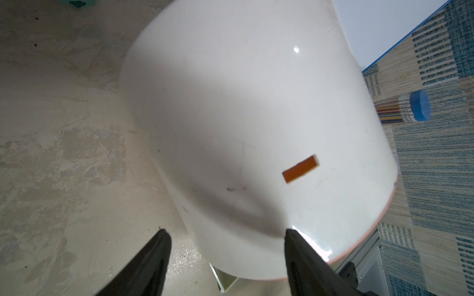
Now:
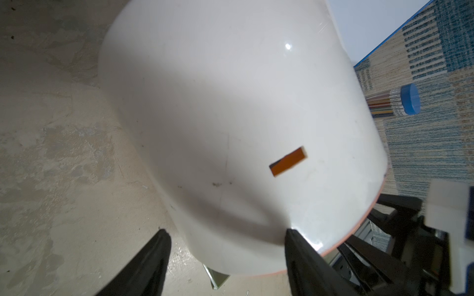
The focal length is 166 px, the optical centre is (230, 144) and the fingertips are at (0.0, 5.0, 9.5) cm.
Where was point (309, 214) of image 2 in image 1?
[320, 221]
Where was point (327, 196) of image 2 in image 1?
[338, 203]
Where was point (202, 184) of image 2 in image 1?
[216, 188]
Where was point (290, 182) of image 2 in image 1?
[302, 189]
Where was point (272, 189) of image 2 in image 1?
[284, 195]
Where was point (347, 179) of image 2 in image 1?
[358, 187]
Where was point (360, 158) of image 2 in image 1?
[370, 166]
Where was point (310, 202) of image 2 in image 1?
[322, 208]
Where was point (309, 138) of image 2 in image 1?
[320, 145]
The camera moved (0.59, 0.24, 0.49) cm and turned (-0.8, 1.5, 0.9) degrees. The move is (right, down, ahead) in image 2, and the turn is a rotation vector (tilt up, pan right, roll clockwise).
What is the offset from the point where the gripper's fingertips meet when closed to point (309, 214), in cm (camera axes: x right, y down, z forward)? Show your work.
Match in image 1: (320, 221)
Lens distortion: small
Without the rotation = (320, 221) rotated by (0.8, -1.5, -0.9) degrees = (315, 216)
Disparity in x = 315 − 309 = 6 px, too small to triangulate
Depth ≈ 9.3 cm
Right of the camera ≈ 4.4 cm
Down from the camera ≈ 3.7 cm
From the fingertips = (right, down, depth) − fingertips = (4.4, 3.7, 9.3) − (0.0, 5.0, 9.5) = (4.4, -1.3, -0.2) cm
Between the fingers? maybe
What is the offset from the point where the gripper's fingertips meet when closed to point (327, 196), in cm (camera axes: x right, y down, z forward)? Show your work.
Match in image 1: (338, 203)
Lens distortion: small
Without the rotation = (338, 203) rotated by (0.8, -1.5, -0.9) degrees = (332, 198)
Disparity in x = 332 − 327 = 5 px, too small to triangulate
Depth ≈ 9.5 cm
Right of the camera ≈ 5.5 cm
Down from the camera ≈ 2.8 cm
From the fingertips = (right, down, depth) − fingertips = (5.5, 2.8, 9.5) − (0.0, 5.0, 9.5) = (5.5, -2.2, 0.0) cm
Between the fingers? no
